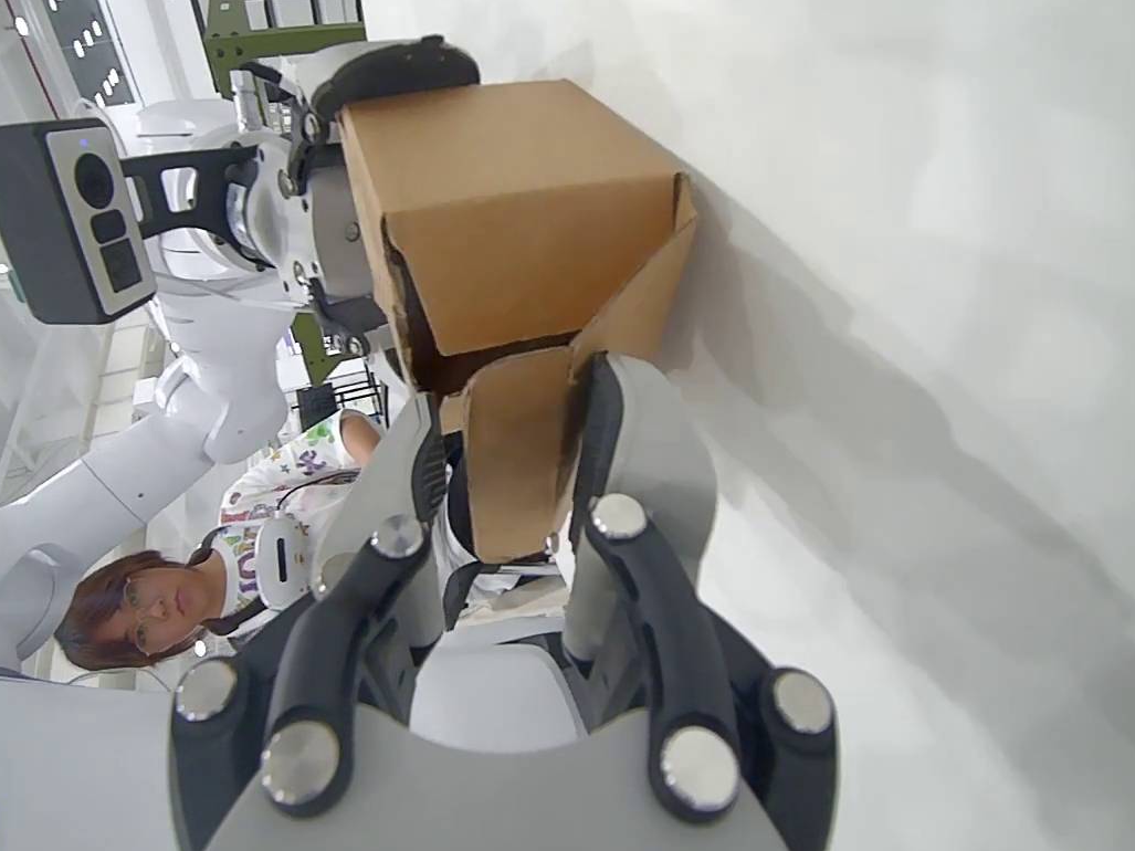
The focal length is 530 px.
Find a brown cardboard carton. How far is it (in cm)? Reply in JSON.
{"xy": [525, 229], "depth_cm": 12.8}
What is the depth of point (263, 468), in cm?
99.9
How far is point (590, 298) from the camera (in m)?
0.142
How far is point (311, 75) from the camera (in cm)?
18.1
